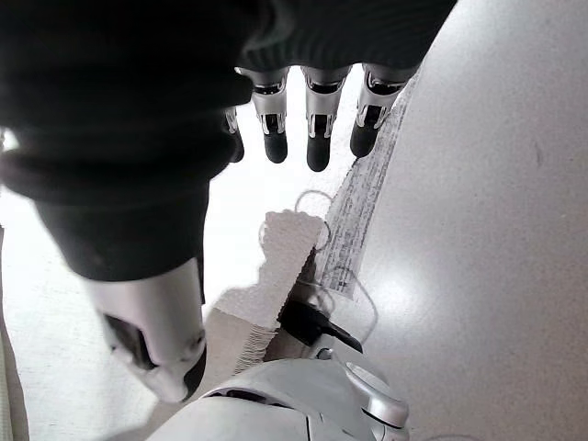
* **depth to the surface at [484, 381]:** 0.549 m.
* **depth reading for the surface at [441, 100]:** 0.573 m.
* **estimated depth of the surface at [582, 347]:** 0.532 m.
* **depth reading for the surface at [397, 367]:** 0.572 m.
